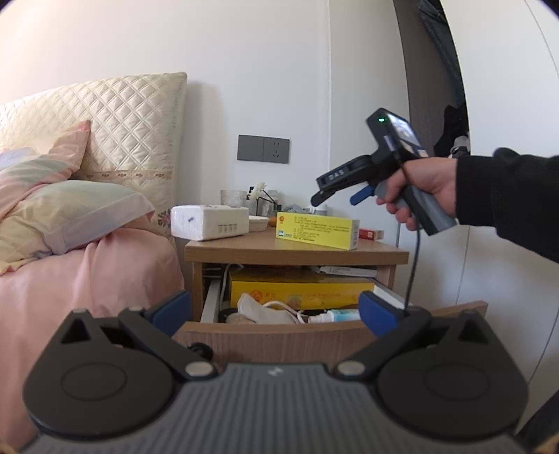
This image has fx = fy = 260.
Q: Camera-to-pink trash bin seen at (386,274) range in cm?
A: I can't tell, because I don't see any pink trash bin.
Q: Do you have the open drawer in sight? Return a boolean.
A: True
